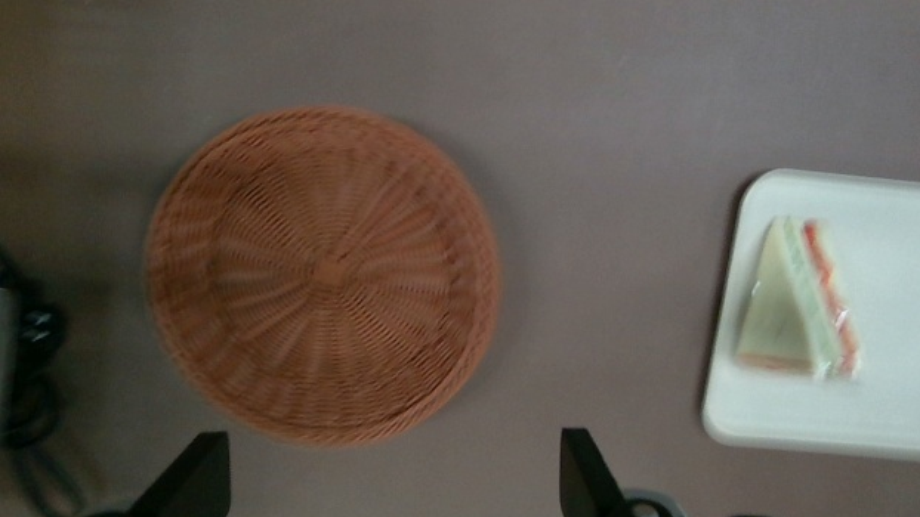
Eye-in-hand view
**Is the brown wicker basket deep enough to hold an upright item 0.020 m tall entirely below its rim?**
Yes

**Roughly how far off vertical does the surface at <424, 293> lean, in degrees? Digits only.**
85

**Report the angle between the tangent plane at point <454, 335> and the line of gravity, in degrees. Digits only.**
38

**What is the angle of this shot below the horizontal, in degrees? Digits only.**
76

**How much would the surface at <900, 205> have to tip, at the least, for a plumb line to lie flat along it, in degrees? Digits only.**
89

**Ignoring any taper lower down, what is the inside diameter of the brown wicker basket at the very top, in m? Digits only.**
0.274

